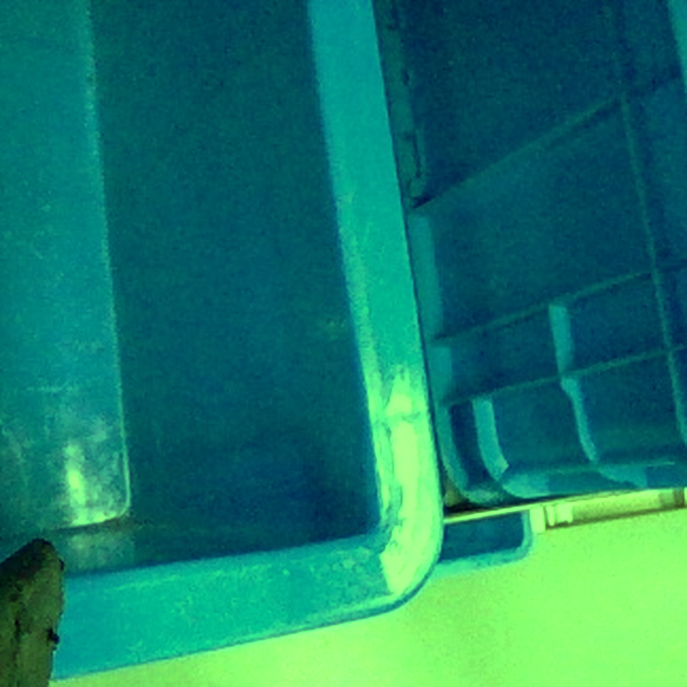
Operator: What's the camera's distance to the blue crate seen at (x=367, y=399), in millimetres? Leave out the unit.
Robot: 179
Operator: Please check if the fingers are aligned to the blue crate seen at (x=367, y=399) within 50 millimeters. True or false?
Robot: True
